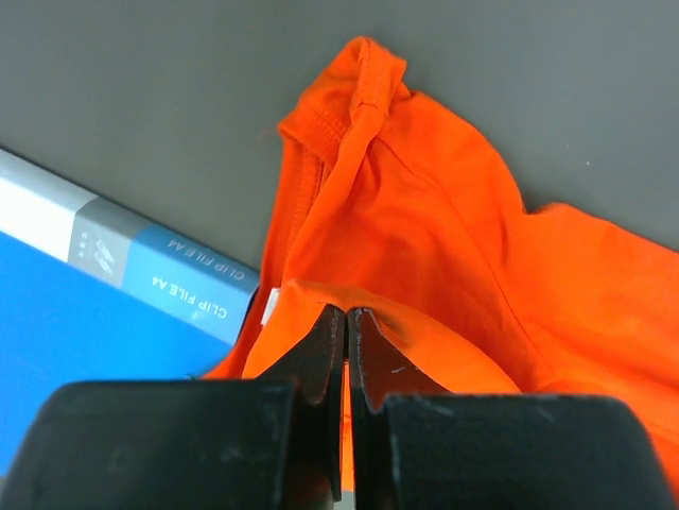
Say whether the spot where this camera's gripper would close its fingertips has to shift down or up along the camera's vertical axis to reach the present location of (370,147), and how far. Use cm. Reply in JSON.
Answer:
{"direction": "up", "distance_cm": 7.8}

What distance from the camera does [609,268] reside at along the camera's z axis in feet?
0.74

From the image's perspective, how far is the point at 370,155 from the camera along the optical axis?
0.23m

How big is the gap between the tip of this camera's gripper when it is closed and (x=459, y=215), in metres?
0.11

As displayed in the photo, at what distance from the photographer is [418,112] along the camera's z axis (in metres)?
0.22

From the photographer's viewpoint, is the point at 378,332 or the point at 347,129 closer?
the point at 378,332

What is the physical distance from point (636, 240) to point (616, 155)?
0.05 m

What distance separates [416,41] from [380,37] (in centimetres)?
2.0

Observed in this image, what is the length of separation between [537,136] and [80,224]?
281 mm

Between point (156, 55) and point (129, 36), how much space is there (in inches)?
0.85

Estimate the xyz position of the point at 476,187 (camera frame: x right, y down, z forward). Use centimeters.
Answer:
(7.1, -3.7, 22.3)

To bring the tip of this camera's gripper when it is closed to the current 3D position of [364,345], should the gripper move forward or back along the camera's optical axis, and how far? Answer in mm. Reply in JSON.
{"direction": "back", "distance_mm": 51}

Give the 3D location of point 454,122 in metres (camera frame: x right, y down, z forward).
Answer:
(0.059, -0.072, 0.223)

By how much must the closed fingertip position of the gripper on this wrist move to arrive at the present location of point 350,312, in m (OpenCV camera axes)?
(0.001, -0.002, -0.022)

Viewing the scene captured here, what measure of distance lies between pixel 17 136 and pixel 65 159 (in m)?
0.04

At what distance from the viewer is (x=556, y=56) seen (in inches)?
8.57

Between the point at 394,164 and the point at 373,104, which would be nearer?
the point at 373,104

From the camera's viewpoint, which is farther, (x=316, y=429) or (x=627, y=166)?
(x=627, y=166)

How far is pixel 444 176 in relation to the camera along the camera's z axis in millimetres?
225

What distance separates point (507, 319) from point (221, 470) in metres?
0.23

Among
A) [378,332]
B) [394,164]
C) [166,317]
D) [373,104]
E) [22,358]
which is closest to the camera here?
[378,332]

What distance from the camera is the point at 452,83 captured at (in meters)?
0.23

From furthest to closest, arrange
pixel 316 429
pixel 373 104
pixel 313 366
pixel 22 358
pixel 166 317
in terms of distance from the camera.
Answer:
pixel 22 358 > pixel 166 317 > pixel 373 104 > pixel 313 366 > pixel 316 429

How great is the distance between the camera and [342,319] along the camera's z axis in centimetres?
12.1

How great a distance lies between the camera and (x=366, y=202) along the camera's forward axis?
0.23 m

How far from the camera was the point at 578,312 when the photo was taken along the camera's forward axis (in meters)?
0.23

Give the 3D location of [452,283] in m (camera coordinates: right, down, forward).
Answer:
(0.062, 0.016, 0.240)
